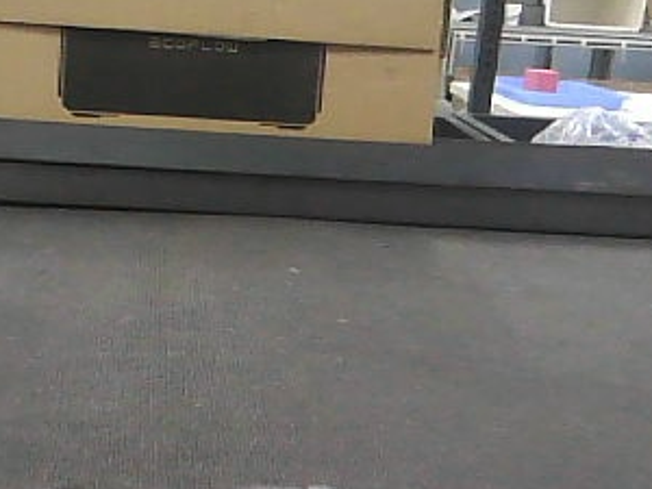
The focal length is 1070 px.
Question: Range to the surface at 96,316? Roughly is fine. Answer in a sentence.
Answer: From the look of it, the surface at 96,316 is 67 centimeters from the camera.

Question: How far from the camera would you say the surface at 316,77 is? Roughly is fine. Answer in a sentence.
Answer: The range from the camera to the surface at 316,77 is 96 centimeters.

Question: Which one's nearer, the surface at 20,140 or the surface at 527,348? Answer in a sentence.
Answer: Checking the surface at 20,140 against the surface at 527,348, the one with less depth is the surface at 527,348.

